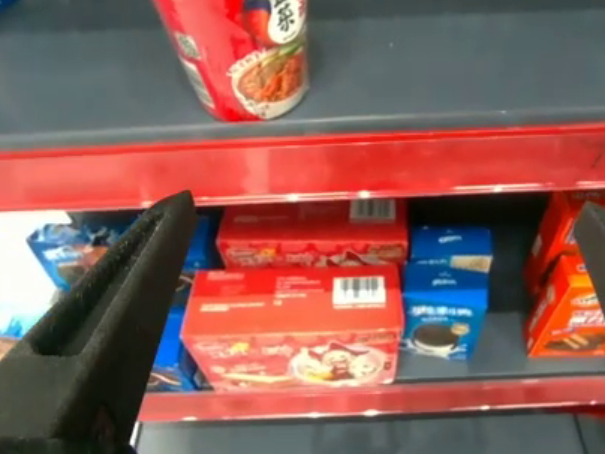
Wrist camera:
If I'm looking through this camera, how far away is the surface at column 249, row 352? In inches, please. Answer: Approximately 21.3 in.
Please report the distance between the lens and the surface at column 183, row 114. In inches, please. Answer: 12.6 in or so.
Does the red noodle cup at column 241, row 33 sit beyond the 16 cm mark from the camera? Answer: Yes.
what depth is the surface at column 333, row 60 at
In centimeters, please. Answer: 34.2 cm or so.
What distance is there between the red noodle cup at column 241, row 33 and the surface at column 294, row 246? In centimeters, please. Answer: roughly 34.2 cm
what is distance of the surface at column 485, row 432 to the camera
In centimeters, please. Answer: The surface at column 485, row 432 sits about 90.8 cm away.
